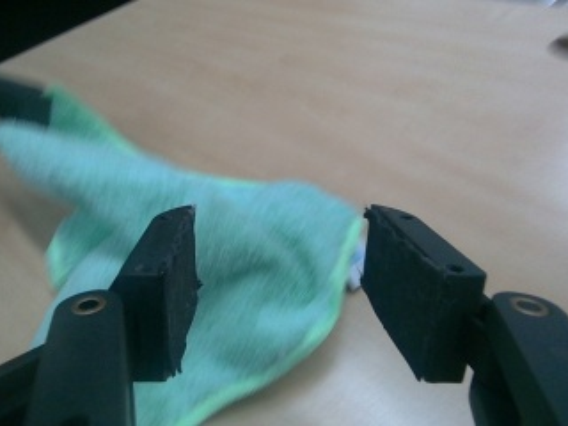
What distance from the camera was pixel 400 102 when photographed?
1.041 ft

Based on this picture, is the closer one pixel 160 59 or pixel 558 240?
pixel 558 240

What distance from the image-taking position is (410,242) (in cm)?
8.4

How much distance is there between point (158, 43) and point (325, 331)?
403 mm

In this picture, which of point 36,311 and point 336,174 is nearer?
point 36,311

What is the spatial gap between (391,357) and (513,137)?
0.186 meters

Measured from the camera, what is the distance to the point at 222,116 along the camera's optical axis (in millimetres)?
325

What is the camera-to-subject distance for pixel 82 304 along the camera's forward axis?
0.064m

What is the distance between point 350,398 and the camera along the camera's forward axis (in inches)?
6.62

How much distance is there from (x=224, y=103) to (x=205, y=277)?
198mm

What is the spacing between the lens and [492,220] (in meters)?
0.229

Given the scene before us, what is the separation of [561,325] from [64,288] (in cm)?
21.5

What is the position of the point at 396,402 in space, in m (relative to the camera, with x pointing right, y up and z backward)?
(0.047, -0.079, -0.166)

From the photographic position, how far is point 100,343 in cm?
5.5

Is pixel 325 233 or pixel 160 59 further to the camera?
pixel 160 59

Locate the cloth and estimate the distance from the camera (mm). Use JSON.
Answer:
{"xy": [263, 240], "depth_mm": 195}

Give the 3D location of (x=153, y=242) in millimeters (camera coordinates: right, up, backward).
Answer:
(-28, -6, -80)

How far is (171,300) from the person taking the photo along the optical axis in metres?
0.073
